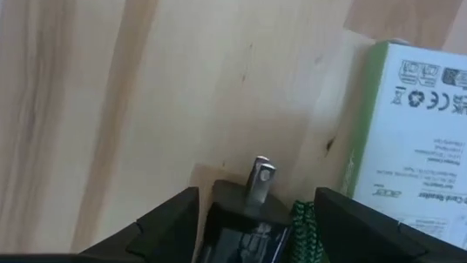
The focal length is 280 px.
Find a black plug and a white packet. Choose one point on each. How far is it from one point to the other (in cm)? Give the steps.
Black plug: at (241, 239), depth ≈ 10.1 cm
White packet: at (427, 133), depth ≈ 11.6 cm
Difference in the image plane ≈ 8.6 cm
Depth difference = 11.6 - 10.1 = 1.5 cm
Distance = √(difference in the image plane² + depth difference²) = √(8.6² + 1.5²) = 8.7 cm
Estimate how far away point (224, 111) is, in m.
0.123
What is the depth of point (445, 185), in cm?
12.1
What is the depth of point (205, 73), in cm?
11.9
